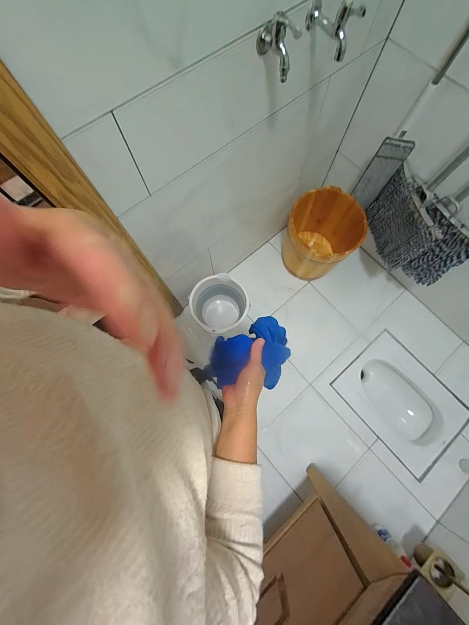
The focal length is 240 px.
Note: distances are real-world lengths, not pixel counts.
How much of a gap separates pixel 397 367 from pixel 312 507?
898 millimetres

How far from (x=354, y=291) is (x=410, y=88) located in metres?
0.928

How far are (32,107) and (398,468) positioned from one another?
1.711m

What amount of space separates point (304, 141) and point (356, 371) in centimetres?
116.8

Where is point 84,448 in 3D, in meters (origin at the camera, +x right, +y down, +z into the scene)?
(-0.101, 0.092, 0.166)

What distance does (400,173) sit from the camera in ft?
3.273

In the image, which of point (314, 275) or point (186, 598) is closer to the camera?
point (186, 598)

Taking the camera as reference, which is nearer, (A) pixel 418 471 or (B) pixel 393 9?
(B) pixel 393 9

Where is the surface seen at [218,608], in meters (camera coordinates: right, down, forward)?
(-0.012, 0.233, 0.190)

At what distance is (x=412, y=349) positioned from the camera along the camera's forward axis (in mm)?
1440

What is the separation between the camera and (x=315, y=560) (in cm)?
73.1

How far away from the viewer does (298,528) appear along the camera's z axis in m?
0.889

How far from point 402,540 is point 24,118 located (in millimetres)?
1840

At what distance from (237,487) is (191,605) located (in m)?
0.163

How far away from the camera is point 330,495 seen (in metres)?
0.920

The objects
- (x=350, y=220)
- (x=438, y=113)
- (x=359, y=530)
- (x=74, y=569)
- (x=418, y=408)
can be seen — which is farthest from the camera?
(x=418, y=408)

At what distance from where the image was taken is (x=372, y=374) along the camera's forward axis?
57.17 inches

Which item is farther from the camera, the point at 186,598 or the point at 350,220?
the point at 350,220

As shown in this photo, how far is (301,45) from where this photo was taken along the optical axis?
59.7 cm

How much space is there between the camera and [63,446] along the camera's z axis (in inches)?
6.57

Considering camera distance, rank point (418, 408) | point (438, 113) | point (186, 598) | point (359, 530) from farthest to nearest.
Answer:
point (418, 408)
point (438, 113)
point (359, 530)
point (186, 598)

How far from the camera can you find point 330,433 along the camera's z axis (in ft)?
4.069

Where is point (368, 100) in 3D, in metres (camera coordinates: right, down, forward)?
(0.537, -0.844, 0.973)
